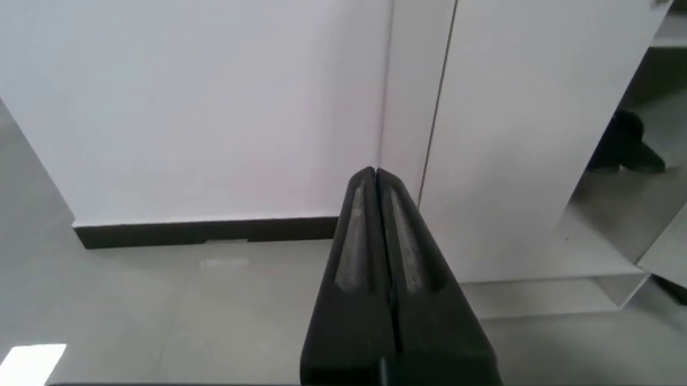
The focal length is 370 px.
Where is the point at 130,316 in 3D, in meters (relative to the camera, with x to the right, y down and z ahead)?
(-0.365, 0.212, 0.625)

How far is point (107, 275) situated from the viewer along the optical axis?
68.8cm

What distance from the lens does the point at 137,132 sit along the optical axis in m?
0.618

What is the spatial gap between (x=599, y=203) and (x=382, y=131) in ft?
1.457

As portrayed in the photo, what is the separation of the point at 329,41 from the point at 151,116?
315 millimetres

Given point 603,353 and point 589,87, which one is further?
point 603,353

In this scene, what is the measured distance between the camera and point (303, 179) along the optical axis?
2.334 feet

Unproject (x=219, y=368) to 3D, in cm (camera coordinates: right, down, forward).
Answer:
(-19.1, 27.0, 56.1)

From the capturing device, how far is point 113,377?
0.547m

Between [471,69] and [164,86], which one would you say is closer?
[471,69]

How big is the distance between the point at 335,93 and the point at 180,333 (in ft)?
1.542

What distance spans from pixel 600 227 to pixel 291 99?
2.006ft

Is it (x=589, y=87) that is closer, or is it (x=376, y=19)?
(x=589, y=87)

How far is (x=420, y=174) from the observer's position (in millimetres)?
443

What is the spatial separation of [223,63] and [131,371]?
0.489 metres

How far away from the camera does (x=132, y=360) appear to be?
0.564 metres

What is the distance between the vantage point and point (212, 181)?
0.694 m

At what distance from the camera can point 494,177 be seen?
0.455 meters

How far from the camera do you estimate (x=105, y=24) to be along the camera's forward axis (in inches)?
20.15

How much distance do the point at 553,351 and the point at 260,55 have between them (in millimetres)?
679

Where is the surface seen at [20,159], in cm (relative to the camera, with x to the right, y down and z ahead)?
(-76.4, -8.0, 86.7)
